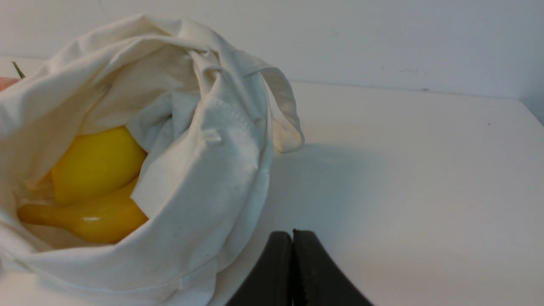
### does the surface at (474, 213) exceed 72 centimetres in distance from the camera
no

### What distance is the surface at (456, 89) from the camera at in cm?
53.4

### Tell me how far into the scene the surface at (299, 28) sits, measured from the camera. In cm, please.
49.6

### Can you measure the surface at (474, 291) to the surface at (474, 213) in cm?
28.9

